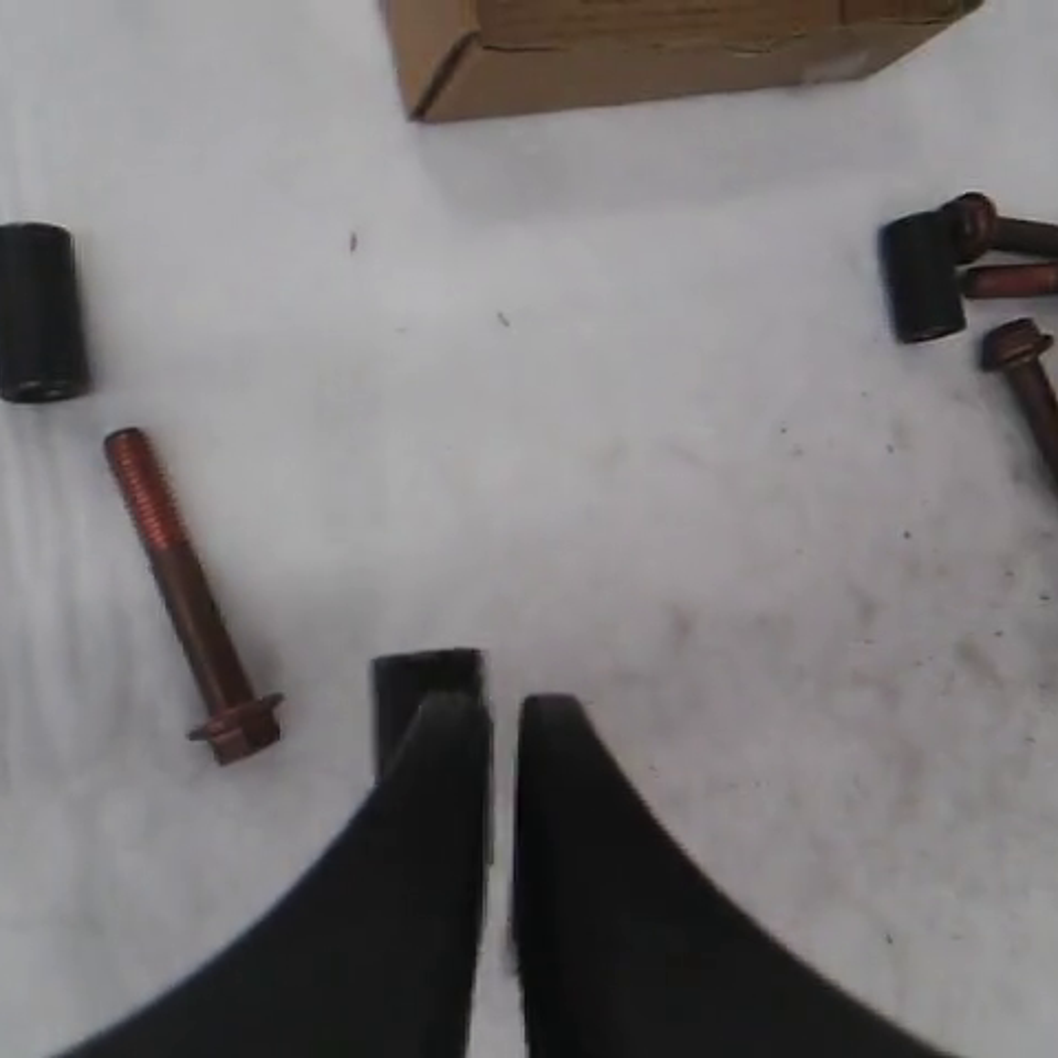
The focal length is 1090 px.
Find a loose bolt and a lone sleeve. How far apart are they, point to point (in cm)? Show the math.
Loose bolt: at (195, 598), depth ≈ 22.9 cm
Lone sleeve: at (34, 309), depth ≈ 21.8 cm
Offset in the image plane ≈ 6.6 cm
Depth offset = 22.9 − 21.8 = 1.1 cm
Total distance = √(offset in the image plane² + depth offset²) = √(6.6² + 1.1²) = 6.7 cm
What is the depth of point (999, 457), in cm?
32.6
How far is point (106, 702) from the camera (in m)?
0.23
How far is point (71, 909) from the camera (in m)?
0.22
